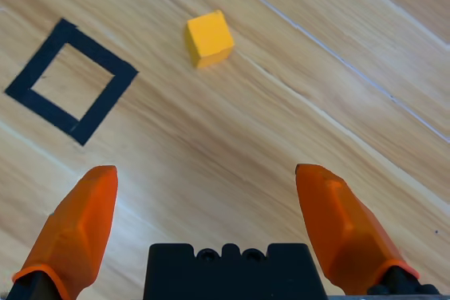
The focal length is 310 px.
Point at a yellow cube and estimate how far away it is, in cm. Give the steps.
Position in the image: (208, 37)
Edges: (200, 16), (216, 63)
Size in pixels = √((216 - 200)² + (63 - 16)²) = 50 px
Physical size ≈ 5.2 cm
Depth = focal length × physical size / size in pixels = 310 × 5.2 / 50 = 32.2 cm
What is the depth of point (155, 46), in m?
0.349
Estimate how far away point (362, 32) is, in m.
0.375
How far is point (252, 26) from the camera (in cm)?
36.1
